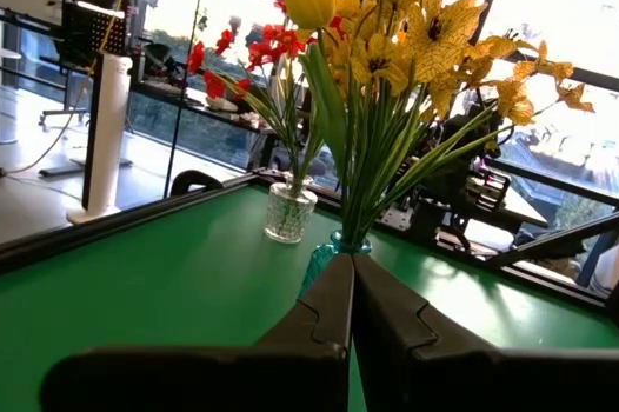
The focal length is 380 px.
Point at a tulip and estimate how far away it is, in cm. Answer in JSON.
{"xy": [305, 12], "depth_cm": 25.5}
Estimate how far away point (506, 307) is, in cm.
59.7
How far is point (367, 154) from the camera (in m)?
0.253
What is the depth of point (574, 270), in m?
3.046
